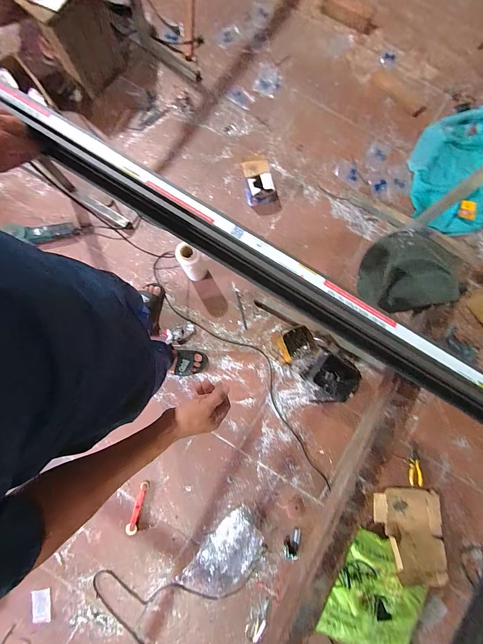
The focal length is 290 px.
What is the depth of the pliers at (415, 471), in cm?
124.0
